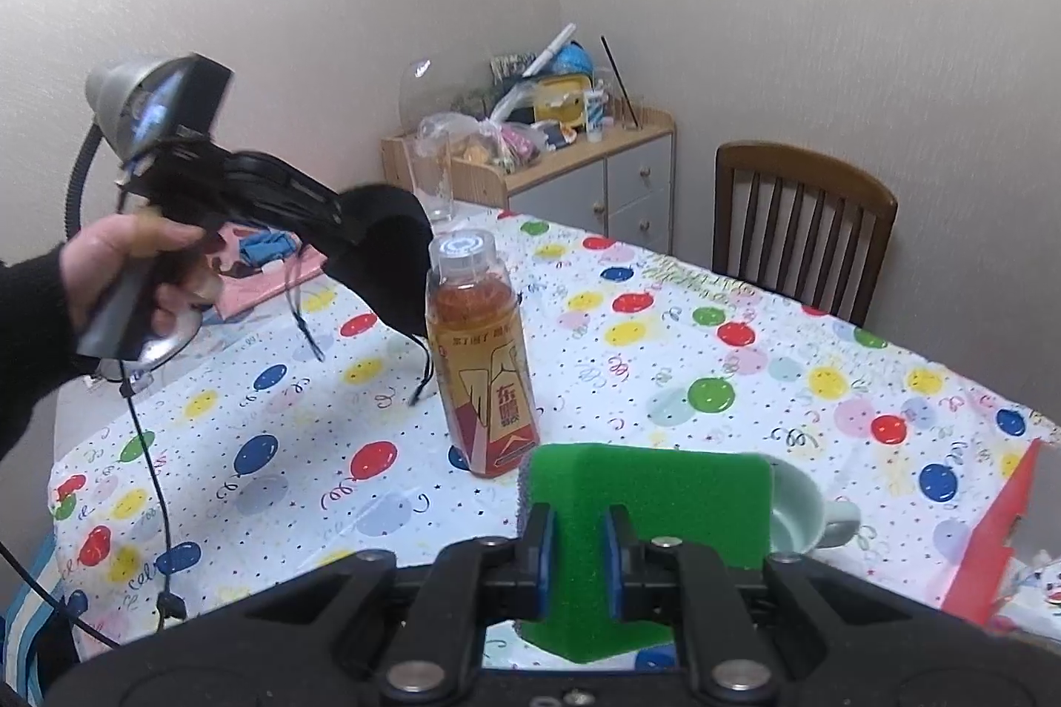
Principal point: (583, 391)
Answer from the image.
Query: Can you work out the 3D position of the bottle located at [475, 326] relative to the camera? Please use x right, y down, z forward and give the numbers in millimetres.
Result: (-69, -41, 354)
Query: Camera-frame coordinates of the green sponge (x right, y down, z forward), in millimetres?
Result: (34, 32, 157)
